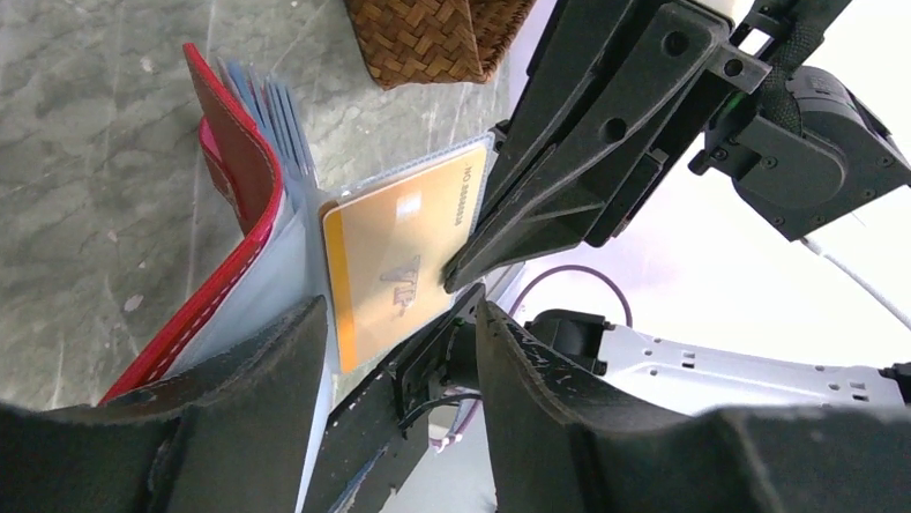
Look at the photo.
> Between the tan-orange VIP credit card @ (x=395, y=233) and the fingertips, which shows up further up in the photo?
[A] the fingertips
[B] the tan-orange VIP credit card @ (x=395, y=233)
[B]
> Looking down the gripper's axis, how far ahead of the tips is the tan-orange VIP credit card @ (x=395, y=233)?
1.5 cm.
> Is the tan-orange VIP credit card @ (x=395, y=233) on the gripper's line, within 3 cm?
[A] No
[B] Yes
[B]
